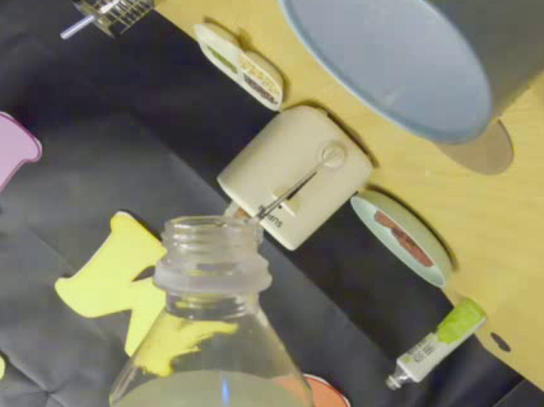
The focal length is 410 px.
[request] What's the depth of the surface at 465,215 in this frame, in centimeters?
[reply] The camera is 42.6 centimeters from the surface at 465,215.
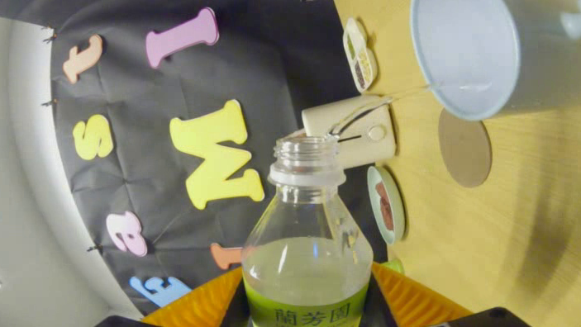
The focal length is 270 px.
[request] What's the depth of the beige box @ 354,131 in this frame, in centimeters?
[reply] The camera is 43.7 centimeters from the beige box @ 354,131.
